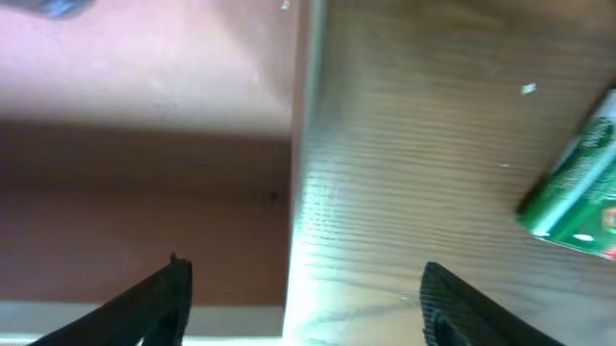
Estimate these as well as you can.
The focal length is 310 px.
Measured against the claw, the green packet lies right.
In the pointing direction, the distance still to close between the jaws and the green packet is 7.1cm.
